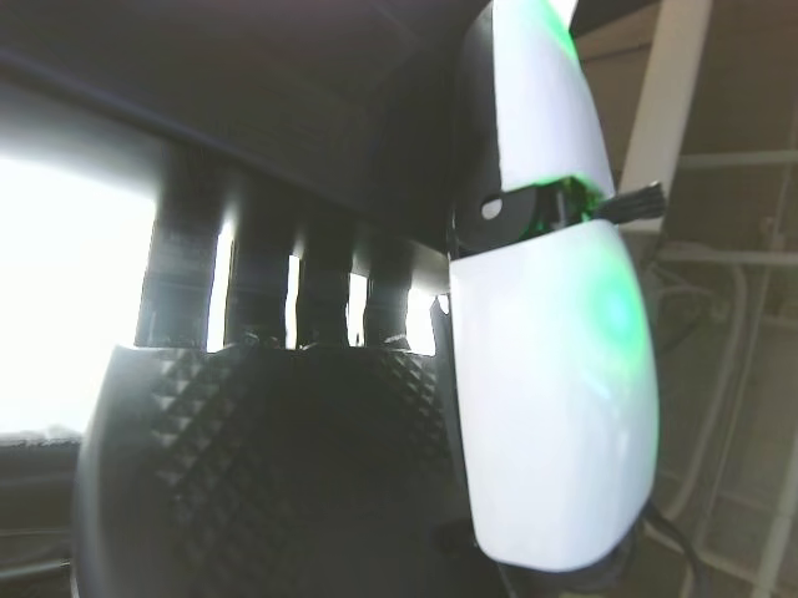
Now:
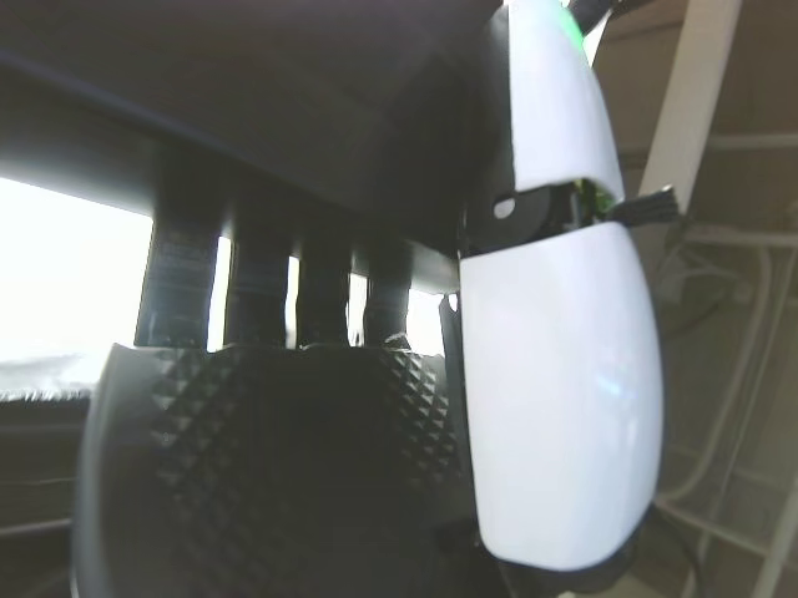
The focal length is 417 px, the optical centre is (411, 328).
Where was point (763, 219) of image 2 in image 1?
[737, 238]
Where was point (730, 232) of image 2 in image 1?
[704, 250]
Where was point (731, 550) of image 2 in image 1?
[719, 574]
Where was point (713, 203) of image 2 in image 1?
[687, 222]
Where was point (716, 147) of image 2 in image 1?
[688, 166]
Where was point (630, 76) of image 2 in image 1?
[601, 98]
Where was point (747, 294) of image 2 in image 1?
[724, 312]
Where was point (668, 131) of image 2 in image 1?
[640, 151]
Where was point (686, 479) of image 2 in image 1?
[671, 501]
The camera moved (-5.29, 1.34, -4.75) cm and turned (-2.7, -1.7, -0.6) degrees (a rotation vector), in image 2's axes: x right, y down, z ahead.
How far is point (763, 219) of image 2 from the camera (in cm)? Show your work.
Same point in image 1: (737, 238)
Lens distortion: too large to triangulate
Estimated depth ~ 168.6 cm
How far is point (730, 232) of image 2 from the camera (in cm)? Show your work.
Same point in image 1: (704, 250)
Lens distortion: small
Corrected for the turn = (704, 250) rotated by (2.7, 1.7, 0.6) degrees = (727, 231)
Disparity in x = 727 - 730 = -3 px, too small to triangulate
Estimated depth ~ 173.0 cm
